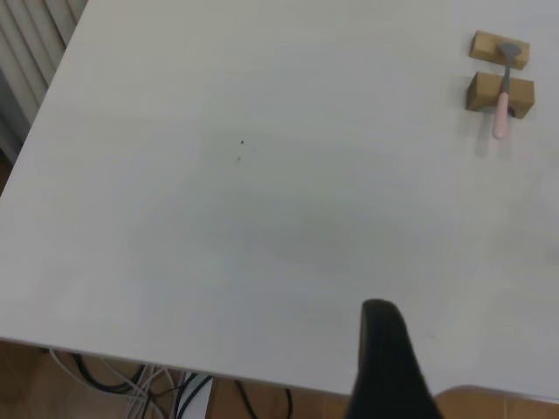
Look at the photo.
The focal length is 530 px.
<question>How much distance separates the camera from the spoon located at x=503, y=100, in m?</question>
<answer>0.550 metres</answer>
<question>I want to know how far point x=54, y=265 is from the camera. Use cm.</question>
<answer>49.6 centimetres</answer>
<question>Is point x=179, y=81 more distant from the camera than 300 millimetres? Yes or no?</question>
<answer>Yes</answer>
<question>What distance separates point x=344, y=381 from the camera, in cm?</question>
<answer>45.8 centimetres</answer>
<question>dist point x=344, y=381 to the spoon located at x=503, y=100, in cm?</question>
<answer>32.4 centimetres</answer>
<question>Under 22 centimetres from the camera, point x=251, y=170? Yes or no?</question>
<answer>No</answer>
